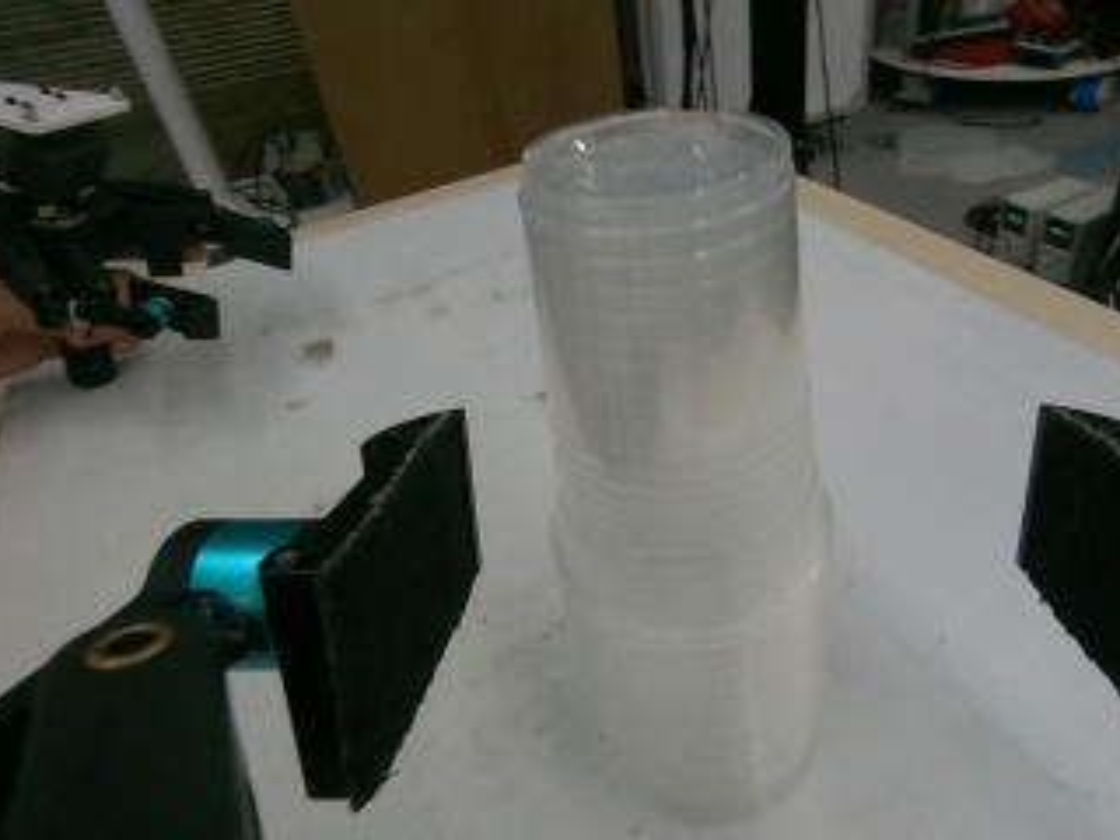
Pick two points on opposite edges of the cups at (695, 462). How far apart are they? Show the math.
Physical size ≈ 5.5 cm
Opposite edges: (554, 475), (812, 452)
Size in pixels = √((812 − 554)² + (475 − 452)²) = 259 px
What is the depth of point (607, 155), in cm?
13.2
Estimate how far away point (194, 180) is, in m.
2.088
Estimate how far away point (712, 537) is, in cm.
15.2
